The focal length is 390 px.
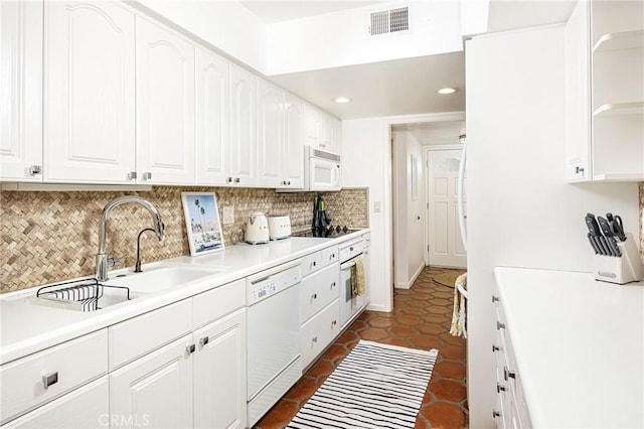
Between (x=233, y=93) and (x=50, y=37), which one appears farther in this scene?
(x=233, y=93)

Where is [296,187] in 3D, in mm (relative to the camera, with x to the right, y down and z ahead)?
(-226, -235, 3389)

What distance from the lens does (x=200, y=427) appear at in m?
1.72

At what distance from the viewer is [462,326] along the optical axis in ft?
7.56

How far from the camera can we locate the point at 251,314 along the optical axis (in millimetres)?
2066

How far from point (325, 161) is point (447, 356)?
6.79 feet

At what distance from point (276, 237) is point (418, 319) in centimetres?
181

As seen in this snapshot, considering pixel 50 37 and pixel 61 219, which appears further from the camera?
pixel 61 219

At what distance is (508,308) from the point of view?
4.27 ft

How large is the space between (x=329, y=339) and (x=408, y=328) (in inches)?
37.3

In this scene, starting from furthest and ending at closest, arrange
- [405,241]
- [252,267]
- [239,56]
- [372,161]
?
[405,241] → [372,161] → [239,56] → [252,267]

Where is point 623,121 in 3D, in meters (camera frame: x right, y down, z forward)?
(1.20, -0.37, 1.53)

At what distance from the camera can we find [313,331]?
286 centimetres

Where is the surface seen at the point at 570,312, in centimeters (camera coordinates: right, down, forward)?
(81, 32, 126)

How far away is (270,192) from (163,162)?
5.31 ft

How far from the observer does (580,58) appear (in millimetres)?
1646

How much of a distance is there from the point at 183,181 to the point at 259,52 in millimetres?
1184

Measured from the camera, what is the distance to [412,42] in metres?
2.44

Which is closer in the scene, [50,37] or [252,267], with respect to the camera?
[50,37]

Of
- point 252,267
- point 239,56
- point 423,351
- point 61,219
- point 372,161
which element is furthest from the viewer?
point 372,161

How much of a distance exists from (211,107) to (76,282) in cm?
117

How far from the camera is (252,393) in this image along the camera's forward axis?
207cm

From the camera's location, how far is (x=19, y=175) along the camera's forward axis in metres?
1.33
